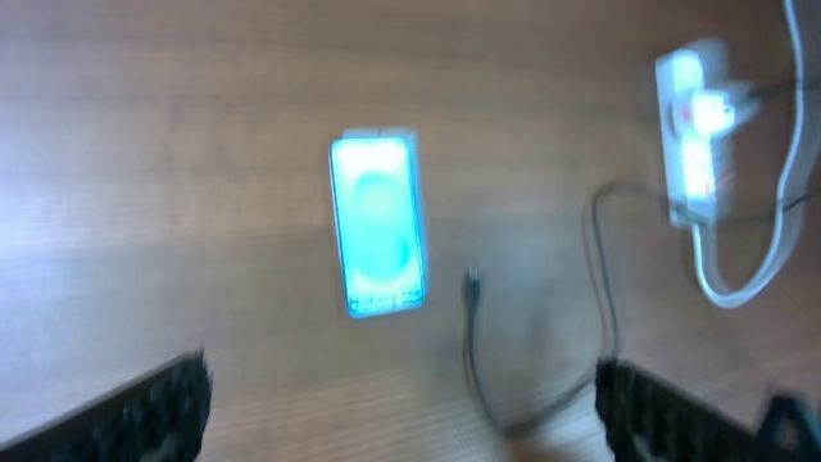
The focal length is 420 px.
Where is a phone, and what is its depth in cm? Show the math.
Position in the image: (375, 179)
Edge pixels: (370, 131), (387, 312)
Span in the image = sqrt((387 - 370)^2 + (312 - 131)^2) = 182 px
True span: about 15.8 cm
Distance from the camera = focal length * true span / span in the image = 420 * 15.8 / 182 = 36.5 cm
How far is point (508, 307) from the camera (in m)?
0.41
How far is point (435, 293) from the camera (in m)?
0.38
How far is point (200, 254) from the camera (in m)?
0.31
